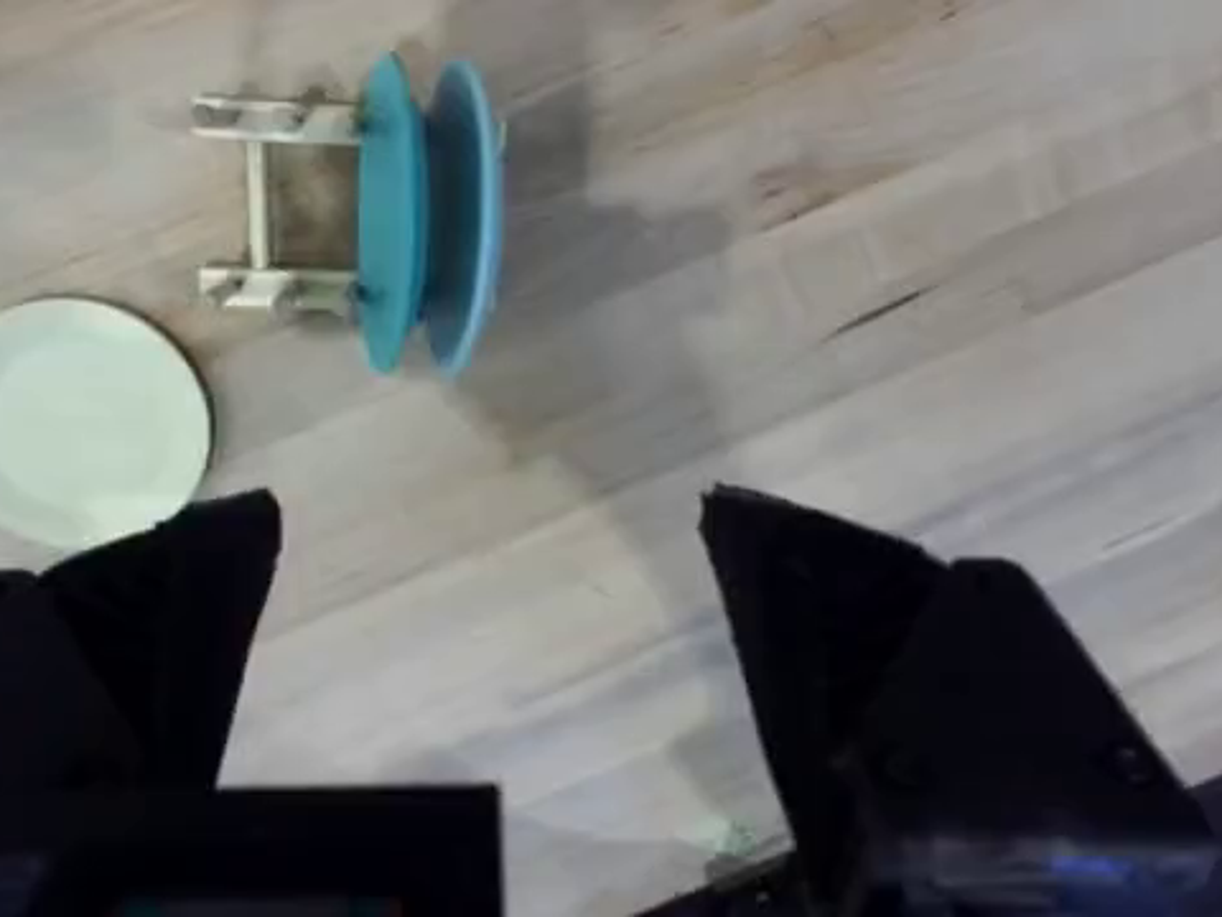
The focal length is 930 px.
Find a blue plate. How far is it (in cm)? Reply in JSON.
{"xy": [395, 215], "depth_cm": 32.1}
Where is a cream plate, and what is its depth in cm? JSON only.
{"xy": [72, 393], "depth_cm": 41.2}
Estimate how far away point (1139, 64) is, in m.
0.420
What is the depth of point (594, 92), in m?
0.399
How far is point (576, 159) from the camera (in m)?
0.406
